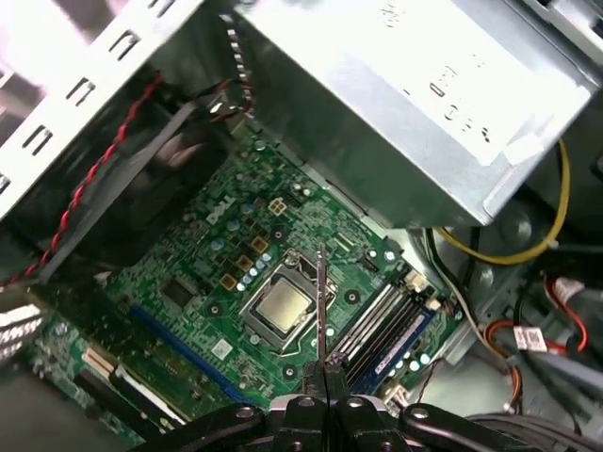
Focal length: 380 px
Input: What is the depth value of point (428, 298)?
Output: roughly 27.9 centimeters
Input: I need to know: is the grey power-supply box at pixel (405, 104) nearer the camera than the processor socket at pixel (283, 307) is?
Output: yes
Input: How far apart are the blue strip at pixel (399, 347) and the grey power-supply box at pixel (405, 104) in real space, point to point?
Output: roughly 18.7 centimeters
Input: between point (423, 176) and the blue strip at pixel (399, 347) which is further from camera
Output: the blue strip at pixel (399, 347)
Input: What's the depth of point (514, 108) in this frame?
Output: roughly 15.2 centimeters
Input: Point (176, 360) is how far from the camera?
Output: roughly 25.9 centimeters
